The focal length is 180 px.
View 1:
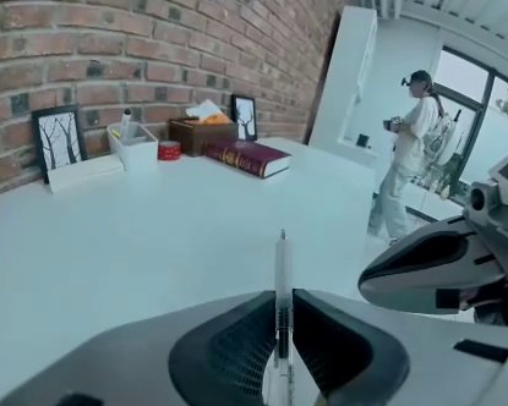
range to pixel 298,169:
23.3 inches
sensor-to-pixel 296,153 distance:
31.2 inches
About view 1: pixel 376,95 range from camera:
74.5 inches
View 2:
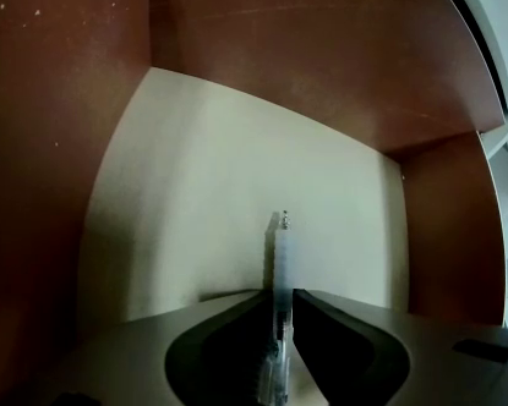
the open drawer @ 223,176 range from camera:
4.5 inches
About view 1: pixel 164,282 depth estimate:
7.5 inches
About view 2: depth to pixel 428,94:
3.4 inches
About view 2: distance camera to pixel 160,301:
3.6 inches
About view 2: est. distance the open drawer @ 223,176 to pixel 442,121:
7.5 inches
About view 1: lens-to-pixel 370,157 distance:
51.5 inches
